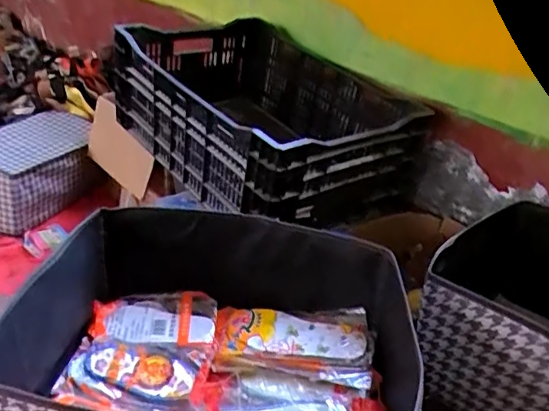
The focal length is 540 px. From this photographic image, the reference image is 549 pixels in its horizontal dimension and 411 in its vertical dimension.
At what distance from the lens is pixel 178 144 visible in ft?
3.431

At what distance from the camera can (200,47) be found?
1.297 m

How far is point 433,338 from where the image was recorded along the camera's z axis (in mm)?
680

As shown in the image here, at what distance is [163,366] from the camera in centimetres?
69.0

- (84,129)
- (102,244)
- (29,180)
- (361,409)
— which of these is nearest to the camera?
(361,409)

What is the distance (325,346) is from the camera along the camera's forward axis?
0.692 metres

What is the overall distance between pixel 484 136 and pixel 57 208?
1163 millimetres

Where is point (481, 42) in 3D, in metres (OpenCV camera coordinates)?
(0.463, -0.366, 1.206)

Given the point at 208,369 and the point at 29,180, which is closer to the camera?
the point at 208,369

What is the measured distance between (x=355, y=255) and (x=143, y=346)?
305 mm

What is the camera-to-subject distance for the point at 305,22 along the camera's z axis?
4.024 feet

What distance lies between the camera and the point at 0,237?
59.02 inches

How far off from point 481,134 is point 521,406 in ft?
1.785

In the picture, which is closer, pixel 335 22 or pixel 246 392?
pixel 246 392

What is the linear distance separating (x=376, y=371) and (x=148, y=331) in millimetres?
305

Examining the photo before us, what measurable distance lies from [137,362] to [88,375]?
2.36 inches

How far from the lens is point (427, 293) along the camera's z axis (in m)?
0.662

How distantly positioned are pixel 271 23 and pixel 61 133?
2.526 feet

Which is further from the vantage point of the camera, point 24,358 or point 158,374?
point 158,374

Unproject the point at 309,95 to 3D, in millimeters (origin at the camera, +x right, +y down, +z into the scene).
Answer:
(80, -254, 1241)

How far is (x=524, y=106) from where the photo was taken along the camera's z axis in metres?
0.985

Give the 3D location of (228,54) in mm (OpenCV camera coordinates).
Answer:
(-115, -379, 1345)

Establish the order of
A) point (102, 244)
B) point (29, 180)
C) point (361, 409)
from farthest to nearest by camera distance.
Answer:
1. point (29, 180)
2. point (102, 244)
3. point (361, 409)
